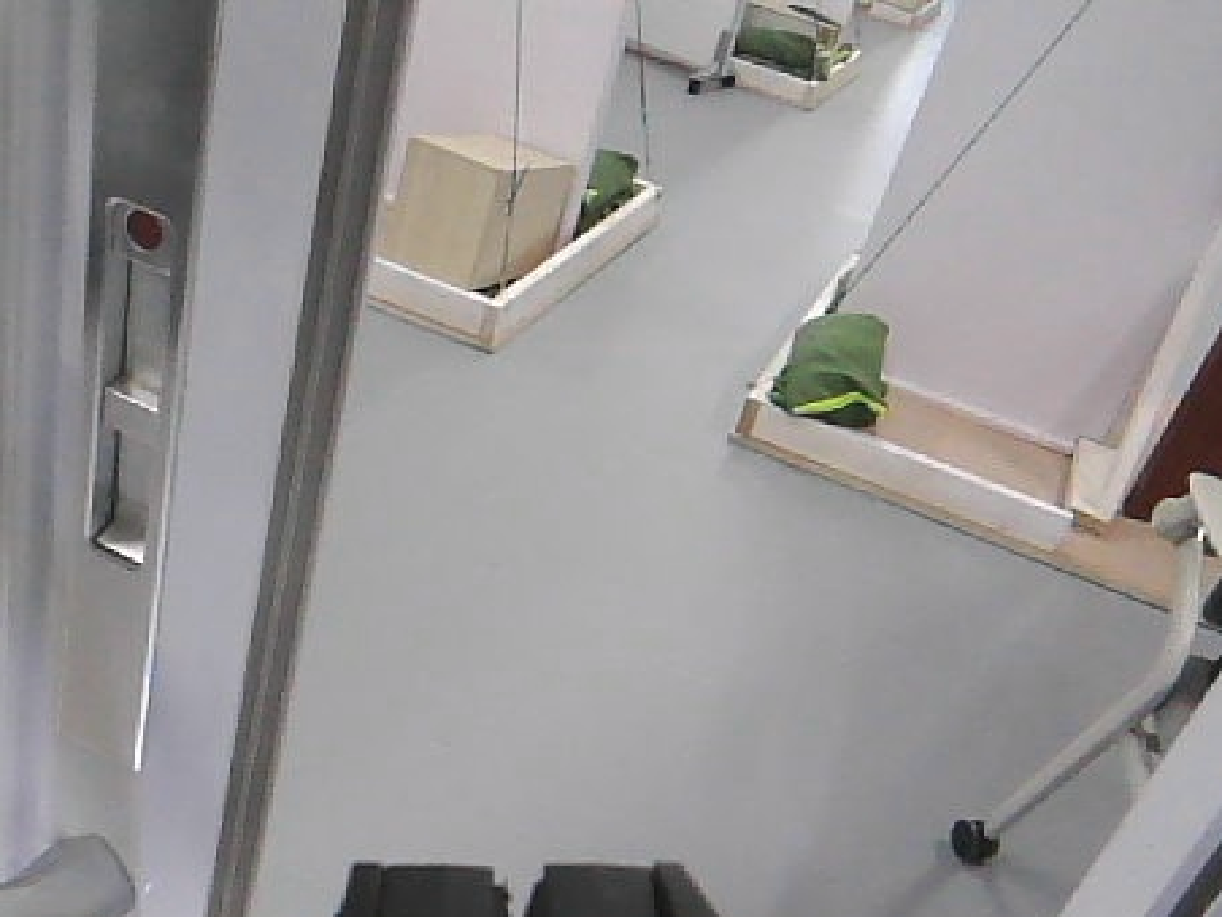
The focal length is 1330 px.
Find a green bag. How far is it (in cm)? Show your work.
Pixel: (831, 377)
Edge pixels: (782, 370), (880, 370)
Size in pixels = 880 - 782 = 98 px
Physical size ≈ 19.0 cm
Distance = focal length * physical size / size in pixels = 1330 * 19.0 / 98 = 257.9 cm
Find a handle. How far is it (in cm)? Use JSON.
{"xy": [74, 891], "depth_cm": 35.5}
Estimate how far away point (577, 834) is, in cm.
158.0
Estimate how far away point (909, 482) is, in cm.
251.2
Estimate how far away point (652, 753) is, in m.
1.74
